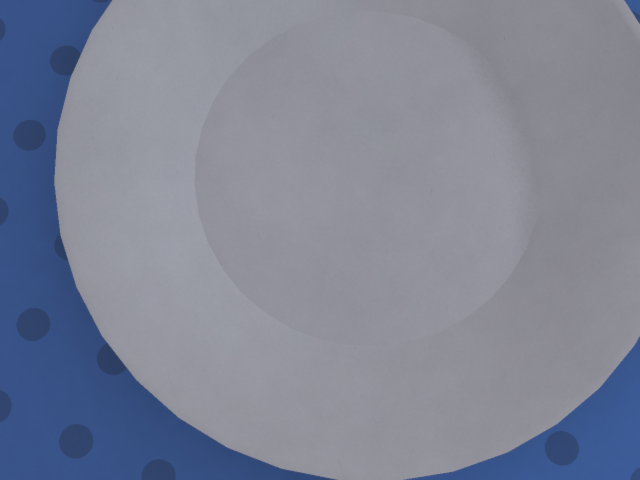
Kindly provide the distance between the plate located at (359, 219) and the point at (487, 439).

~3.4 inches

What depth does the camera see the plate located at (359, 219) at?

~16.9 inches

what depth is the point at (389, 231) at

~16.9 inches

